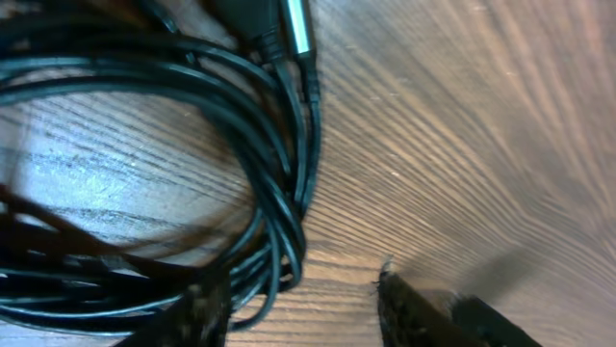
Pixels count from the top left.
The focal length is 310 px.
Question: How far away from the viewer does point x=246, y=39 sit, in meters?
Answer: 0.099 m

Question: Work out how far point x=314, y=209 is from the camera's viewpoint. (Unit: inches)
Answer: 5.7 in

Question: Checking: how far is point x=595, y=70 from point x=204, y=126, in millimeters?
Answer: 202 mm

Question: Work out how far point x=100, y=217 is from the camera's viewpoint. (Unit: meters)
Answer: 0.111 m

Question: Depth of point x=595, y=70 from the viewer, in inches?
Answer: 6.6 in

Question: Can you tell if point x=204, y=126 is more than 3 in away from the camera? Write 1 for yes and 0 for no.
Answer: 1

